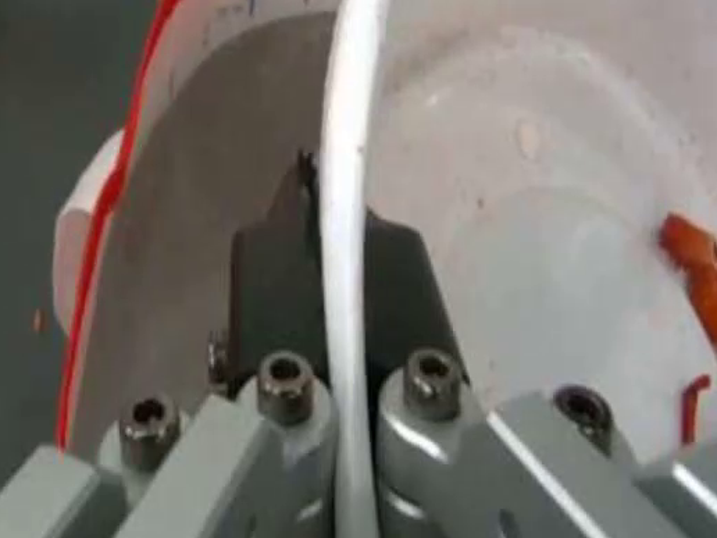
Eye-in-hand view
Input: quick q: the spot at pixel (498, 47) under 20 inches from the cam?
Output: Yep
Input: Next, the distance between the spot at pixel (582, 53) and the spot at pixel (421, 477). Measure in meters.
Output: 0.150 meters
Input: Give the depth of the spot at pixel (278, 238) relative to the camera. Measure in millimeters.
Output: 122 millimeters
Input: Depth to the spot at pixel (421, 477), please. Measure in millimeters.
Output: 93 millimeters
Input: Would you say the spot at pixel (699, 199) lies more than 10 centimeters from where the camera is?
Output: Yep
